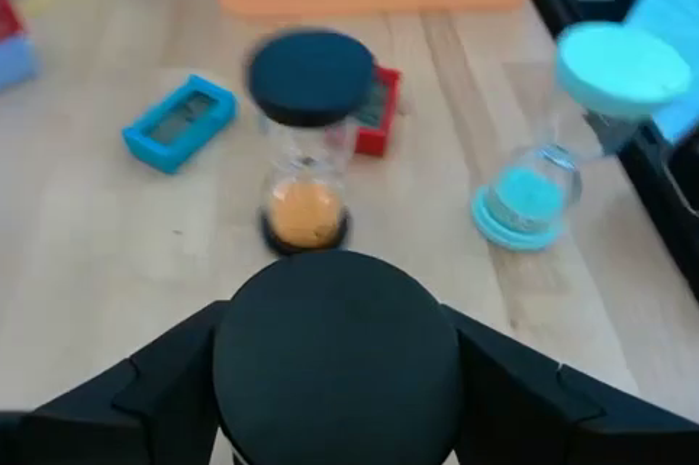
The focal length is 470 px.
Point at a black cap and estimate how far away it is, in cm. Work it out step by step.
Location: (312, 64)
Edge pixels: (247, 78), (373, 78)
Size in pixels = 373 - 247 = 126 px
Actual size ≈ 4.3 cm
Distance from the camera = focal length × actual size / size in pixels = 470 × 4.3 / 126 = 16.0 cm
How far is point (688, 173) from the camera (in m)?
0.23
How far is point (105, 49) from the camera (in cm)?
33.4
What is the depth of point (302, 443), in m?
0.08
